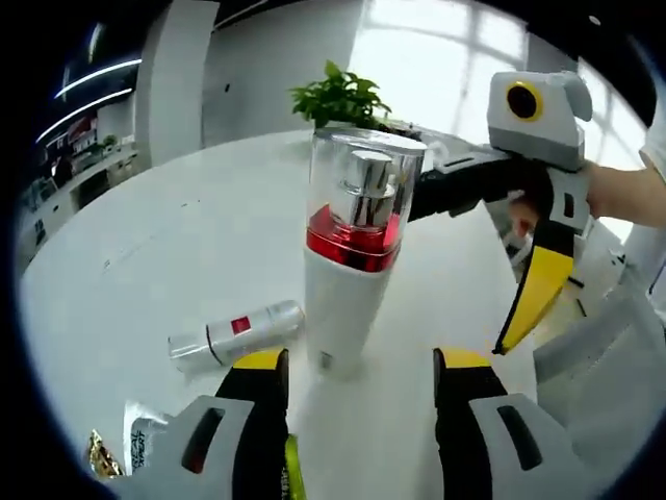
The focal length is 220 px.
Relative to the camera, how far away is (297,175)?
20.05 inches

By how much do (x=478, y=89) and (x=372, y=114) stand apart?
1572 mm

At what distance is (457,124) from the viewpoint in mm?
1636

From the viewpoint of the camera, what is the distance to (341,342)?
4.65 inches

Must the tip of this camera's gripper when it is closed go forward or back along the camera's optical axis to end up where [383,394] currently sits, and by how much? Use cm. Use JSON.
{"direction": "forward", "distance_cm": 2.6}

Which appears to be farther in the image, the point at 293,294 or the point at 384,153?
the point at 293,294

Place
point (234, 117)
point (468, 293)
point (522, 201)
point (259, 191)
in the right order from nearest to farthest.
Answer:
point (522, 201), point (468, 293), point (259, 191), point (234, 117)

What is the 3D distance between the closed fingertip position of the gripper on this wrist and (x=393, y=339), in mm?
86

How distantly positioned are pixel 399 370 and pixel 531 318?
117 millimetres

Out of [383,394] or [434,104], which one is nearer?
[383,394]

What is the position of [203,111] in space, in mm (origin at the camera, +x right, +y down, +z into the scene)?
(-2111, -2018, 2026)

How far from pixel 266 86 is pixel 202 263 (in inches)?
103.00

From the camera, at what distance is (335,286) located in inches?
3.65

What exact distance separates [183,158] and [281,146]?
0.429 metres

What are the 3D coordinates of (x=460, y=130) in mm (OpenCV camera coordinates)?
(1001, -1186, 1659)

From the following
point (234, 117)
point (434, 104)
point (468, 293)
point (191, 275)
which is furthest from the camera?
point (234, 117)

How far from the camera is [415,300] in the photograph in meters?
0.240

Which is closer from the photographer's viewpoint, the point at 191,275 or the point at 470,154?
the point at 470,154

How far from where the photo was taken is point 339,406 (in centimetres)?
13.8

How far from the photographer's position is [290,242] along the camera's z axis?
0.289 m

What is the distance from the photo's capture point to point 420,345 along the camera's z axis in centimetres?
19.3

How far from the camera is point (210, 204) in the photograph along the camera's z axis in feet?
1.121

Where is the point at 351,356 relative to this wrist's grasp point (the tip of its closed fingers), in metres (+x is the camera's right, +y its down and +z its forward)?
(0.001, 0.014, 0.008)

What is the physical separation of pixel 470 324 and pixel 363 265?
0.202 meters

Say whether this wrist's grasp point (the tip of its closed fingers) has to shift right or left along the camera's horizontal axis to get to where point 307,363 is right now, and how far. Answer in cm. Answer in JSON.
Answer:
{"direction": "left", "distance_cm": 3.6}

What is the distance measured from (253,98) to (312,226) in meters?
2.841

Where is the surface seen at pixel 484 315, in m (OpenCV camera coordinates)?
(0.161, 0.073, 0.233)
